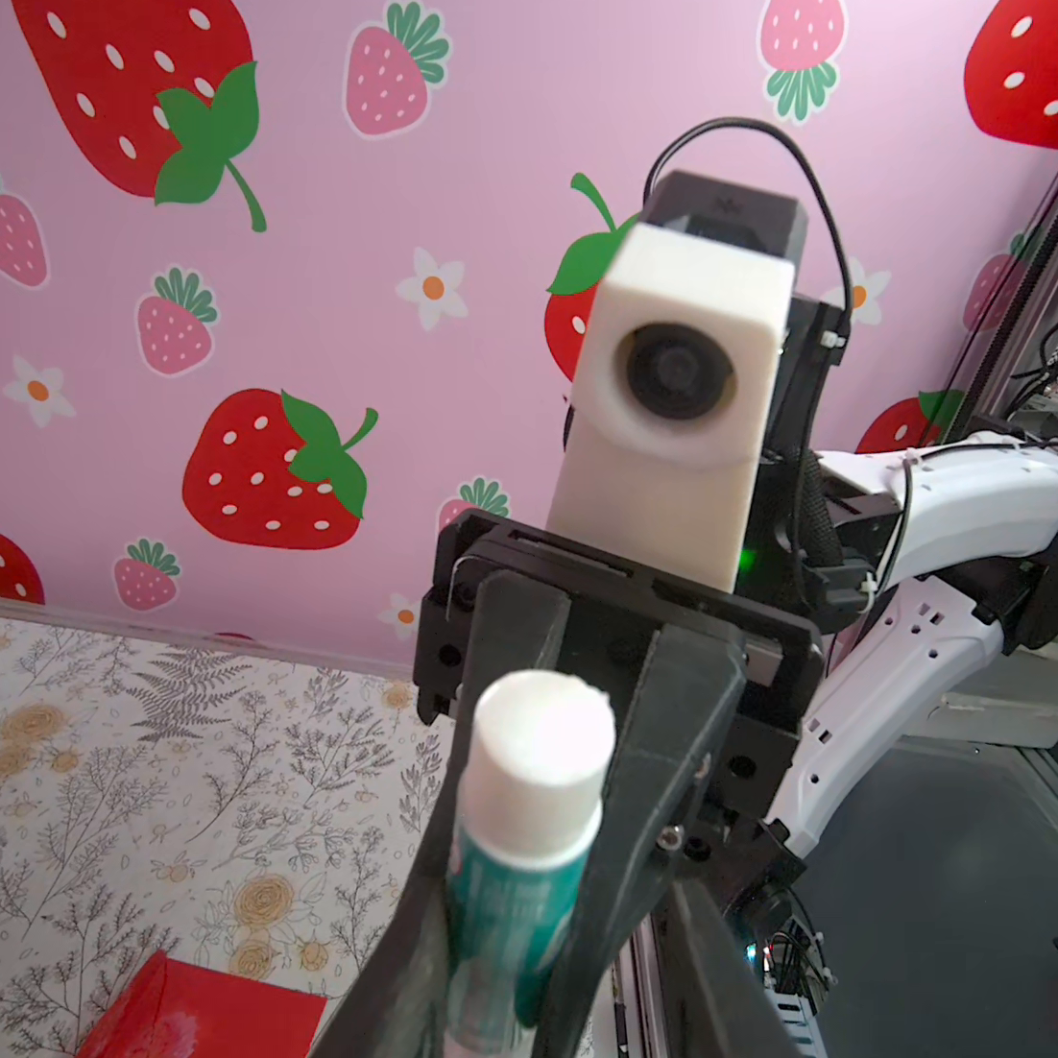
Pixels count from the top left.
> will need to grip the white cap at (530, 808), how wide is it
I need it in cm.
About 1.7 centimetres, judging by the image.
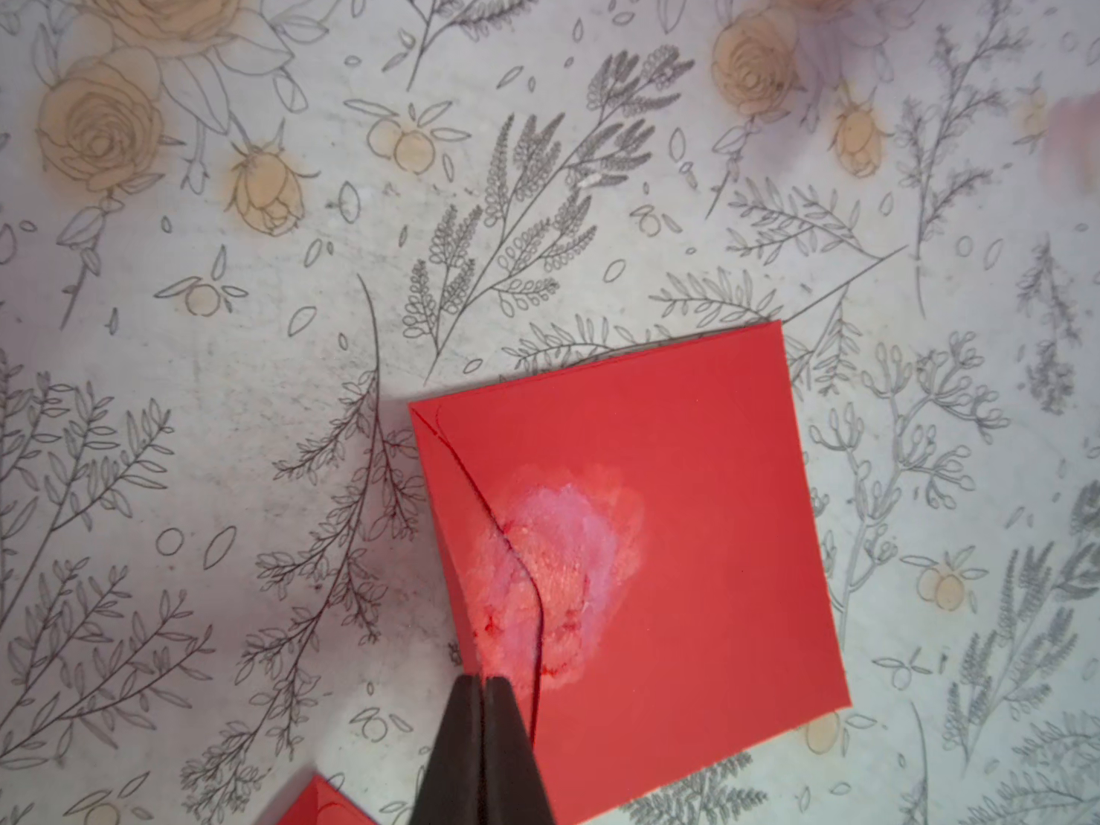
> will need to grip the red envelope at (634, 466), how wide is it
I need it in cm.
About 10.5 centimetres, judging by the image.
